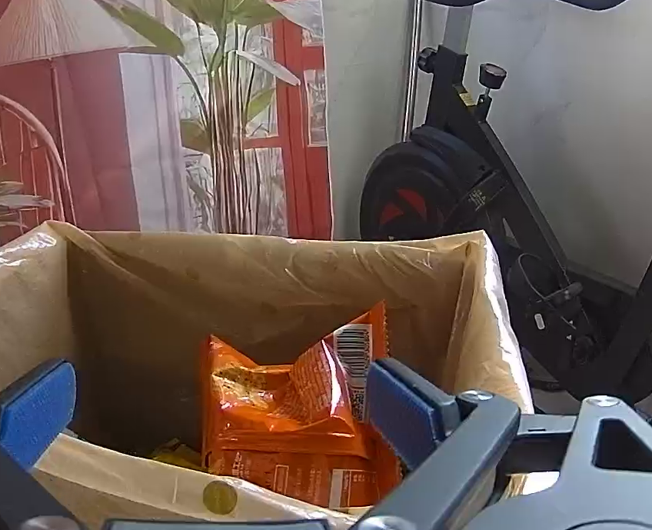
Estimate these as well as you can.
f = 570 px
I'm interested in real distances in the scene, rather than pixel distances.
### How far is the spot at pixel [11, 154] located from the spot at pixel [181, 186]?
roughly 0.299 m

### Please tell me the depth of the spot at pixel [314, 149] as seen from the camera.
roughly 1.081 m

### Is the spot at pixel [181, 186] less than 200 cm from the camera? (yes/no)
yes

